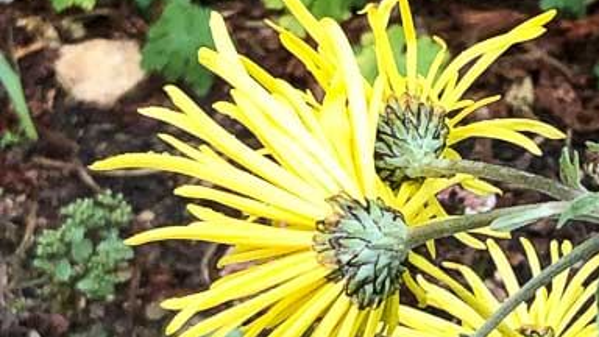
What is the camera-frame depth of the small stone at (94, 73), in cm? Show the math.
Edges: (55, 73), (146, 73)
True size across the view ≈ 4.0 cm
Size in the image = 146 - 55 = 91 px
Focal length ≈ 1780 px
Depth = focal length × true size / size in the image = 1780 × 4.0 / 91 = 78.2 cm
